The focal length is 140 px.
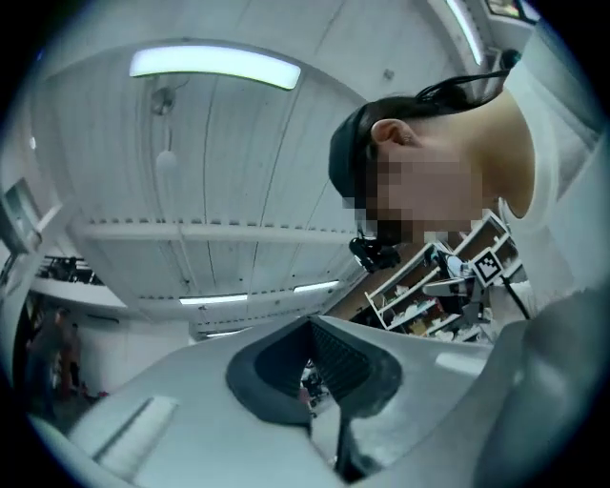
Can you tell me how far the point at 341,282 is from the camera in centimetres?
483.0

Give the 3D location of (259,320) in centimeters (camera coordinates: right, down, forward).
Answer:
(-173.5, 279.3, 483.9)

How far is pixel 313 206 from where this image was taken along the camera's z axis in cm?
208.8

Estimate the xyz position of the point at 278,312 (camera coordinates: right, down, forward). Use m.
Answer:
(-1.043, 2.505, 5.060)

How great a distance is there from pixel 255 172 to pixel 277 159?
27.6cm

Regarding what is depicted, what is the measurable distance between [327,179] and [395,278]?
2546 millimetres

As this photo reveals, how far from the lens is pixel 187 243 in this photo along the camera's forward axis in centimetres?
171.4

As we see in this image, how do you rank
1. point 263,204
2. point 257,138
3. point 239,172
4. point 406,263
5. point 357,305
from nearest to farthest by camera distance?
point 257,138 → point 239,172 → point 263,204 → point 406,263 → point 357,305

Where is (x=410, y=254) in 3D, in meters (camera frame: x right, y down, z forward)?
(2.590, 0.215, 3.148)

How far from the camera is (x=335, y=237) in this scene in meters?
2.598

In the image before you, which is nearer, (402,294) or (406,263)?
(402,294)

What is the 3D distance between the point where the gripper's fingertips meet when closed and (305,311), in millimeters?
6099

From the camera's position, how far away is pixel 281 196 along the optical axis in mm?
1793

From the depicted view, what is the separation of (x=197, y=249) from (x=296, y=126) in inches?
82.29

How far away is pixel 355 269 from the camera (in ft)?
14.734

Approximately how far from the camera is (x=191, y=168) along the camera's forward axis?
1.125 metres

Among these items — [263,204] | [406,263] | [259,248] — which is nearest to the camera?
[263,204]

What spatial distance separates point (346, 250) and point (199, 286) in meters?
3.338

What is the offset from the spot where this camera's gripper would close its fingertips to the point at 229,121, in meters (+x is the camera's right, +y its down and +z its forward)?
(-0.711, -1.181, 0.862)

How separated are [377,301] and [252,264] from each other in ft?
11.335

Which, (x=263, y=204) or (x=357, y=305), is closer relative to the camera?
(x=263, y=204)

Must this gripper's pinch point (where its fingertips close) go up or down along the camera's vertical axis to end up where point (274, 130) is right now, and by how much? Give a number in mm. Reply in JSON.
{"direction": "up", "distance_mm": 1195}

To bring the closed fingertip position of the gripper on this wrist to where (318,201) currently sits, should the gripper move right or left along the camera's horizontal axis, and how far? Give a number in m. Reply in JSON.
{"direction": "right", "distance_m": 0.171}

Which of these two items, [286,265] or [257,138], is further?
[286,265]

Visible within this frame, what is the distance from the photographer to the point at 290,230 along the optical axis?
2218 mm

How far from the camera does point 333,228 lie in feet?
8.616

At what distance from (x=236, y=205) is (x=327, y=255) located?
223.5 centimetres
